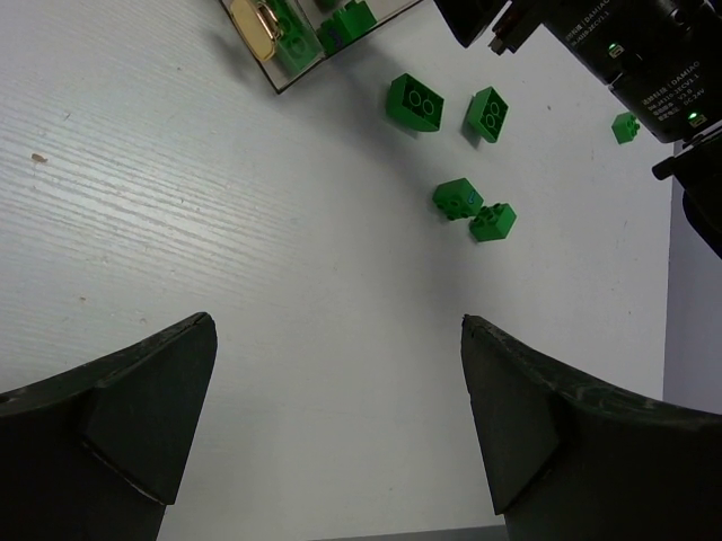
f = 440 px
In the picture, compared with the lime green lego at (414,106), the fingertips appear lower.
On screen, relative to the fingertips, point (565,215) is higher.
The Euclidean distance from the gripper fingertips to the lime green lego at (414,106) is 0.286 metres.
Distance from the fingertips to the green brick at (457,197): 0.277 metres.
